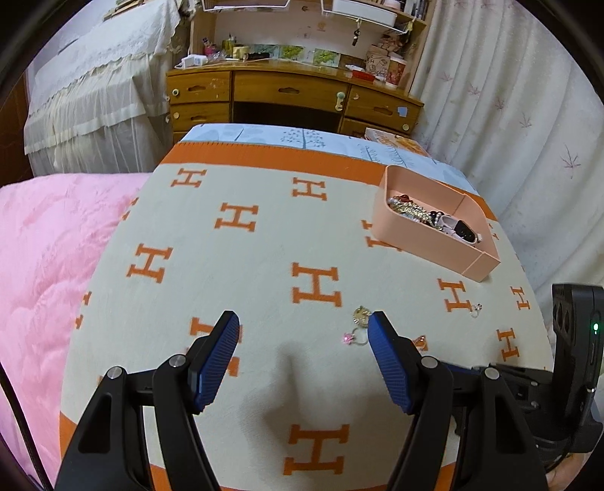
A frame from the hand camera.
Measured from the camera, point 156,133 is 90.5 centimeters away.
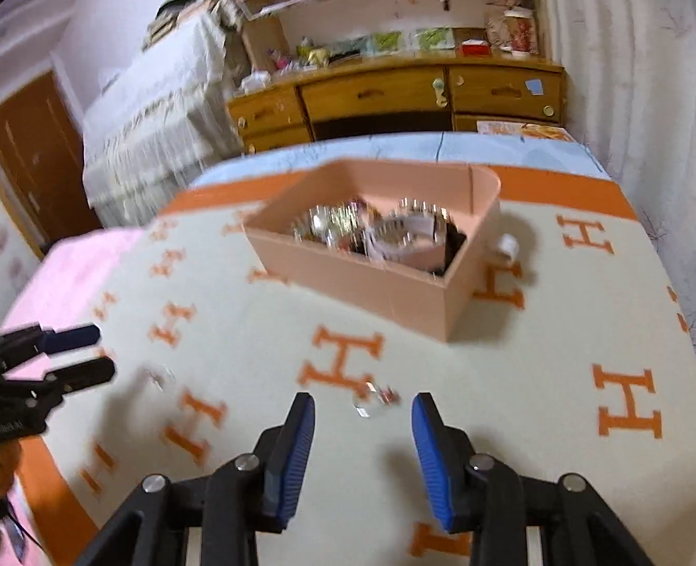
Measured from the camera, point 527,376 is 14.8 centimeters away.
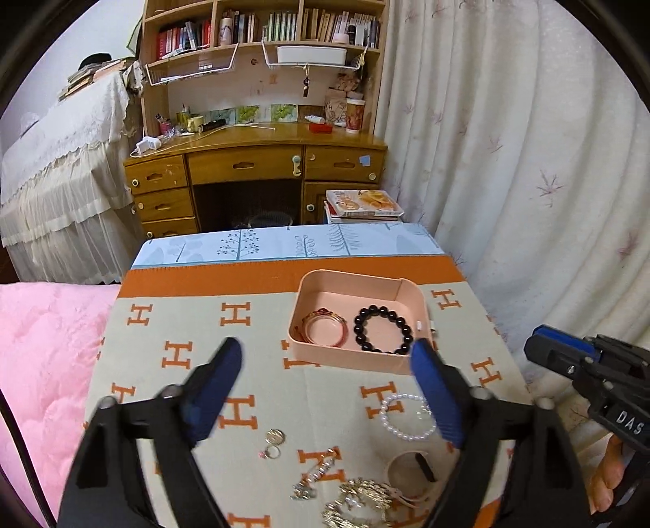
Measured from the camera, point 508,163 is 40.5 centimeters away.
